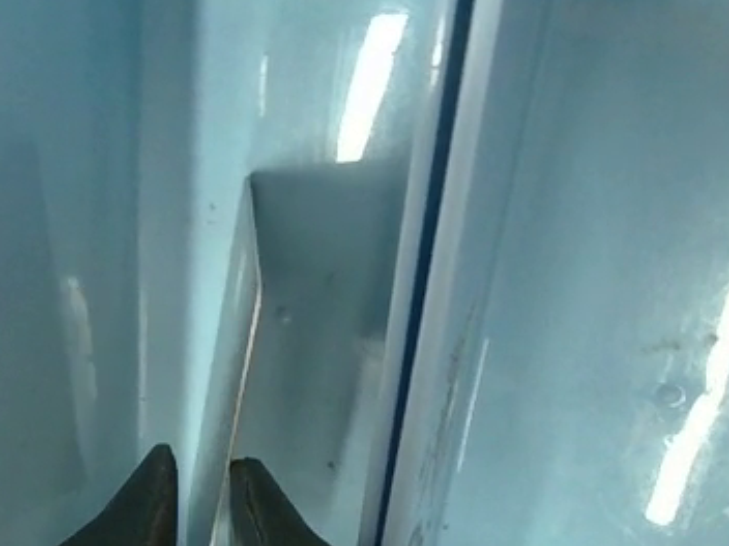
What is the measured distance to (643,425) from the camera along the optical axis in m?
0.17

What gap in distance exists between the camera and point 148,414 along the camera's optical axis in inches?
7.75

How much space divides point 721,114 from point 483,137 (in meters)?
0.04

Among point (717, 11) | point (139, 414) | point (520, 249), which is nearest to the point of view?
point (717, 11)

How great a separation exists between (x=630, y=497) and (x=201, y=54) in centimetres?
11.7

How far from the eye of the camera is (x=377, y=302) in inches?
6.68

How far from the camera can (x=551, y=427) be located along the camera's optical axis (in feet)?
0.57

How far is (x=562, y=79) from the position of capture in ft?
0.51

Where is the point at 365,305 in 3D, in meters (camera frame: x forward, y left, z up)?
(0.171, 0.000, -0.006)

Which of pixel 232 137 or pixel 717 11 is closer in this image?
pixel 717 11

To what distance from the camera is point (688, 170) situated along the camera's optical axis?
15.4 cm

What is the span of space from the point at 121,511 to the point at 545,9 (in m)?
0.10

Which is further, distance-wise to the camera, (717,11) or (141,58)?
(141,58)

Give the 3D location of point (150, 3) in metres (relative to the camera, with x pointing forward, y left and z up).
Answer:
(0.170, 0.041, 0.051)

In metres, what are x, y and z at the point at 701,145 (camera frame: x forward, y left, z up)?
(0.152, -0.051, 0.019)

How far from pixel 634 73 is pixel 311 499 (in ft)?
0.34

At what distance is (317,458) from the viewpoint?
0.19m

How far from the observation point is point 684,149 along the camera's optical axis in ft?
0.50

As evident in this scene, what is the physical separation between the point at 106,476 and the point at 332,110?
0.09 m

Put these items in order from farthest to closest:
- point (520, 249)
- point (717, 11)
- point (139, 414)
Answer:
1. point (139, 414)
2. point (520, 249)
3. point (717, 11)

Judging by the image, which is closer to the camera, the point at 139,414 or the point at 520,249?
the point at 520,249

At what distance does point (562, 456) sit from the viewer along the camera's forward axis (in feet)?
0.58
